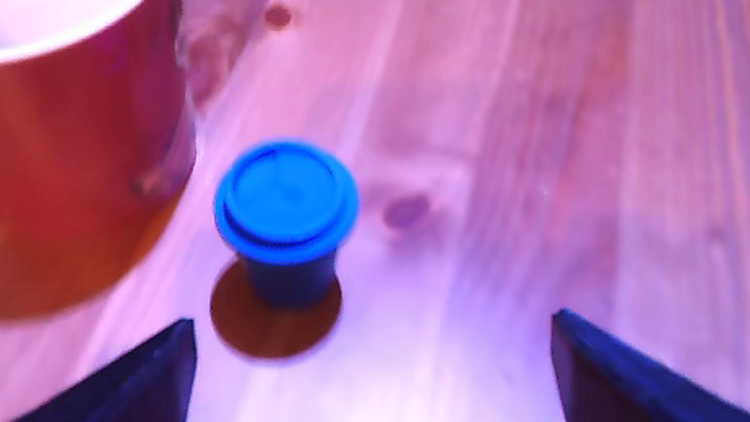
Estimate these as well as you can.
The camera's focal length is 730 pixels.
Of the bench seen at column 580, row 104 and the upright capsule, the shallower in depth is the upright capsule.
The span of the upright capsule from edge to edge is 3.4 centimeters.
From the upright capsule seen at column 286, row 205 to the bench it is 13.3 centimeters.
